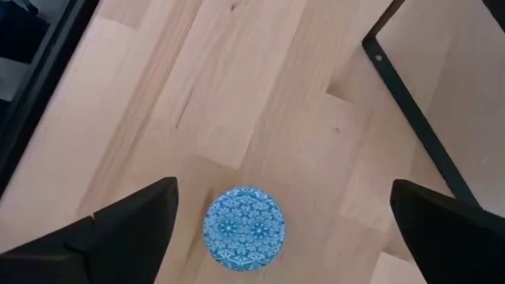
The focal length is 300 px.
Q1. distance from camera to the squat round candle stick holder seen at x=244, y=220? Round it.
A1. 22 centimetres, roughly.

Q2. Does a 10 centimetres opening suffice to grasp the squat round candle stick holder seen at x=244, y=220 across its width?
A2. yep

